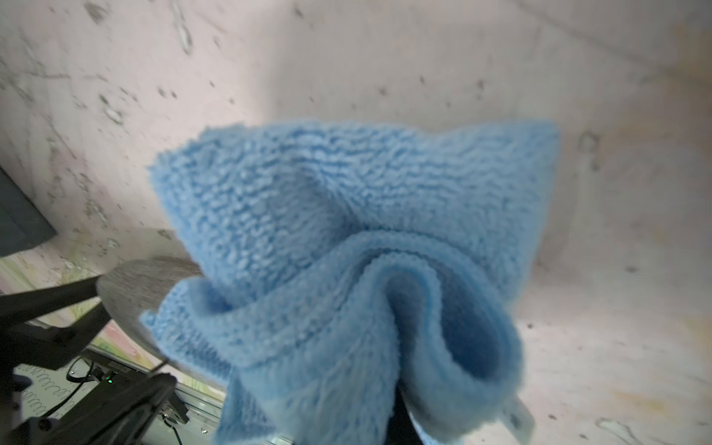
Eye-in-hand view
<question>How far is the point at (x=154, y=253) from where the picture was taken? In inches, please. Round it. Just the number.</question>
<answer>7</answer>
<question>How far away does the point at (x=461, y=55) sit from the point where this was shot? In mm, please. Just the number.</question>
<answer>63</answer>
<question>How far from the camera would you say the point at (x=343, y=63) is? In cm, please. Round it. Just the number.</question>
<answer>7</answer>
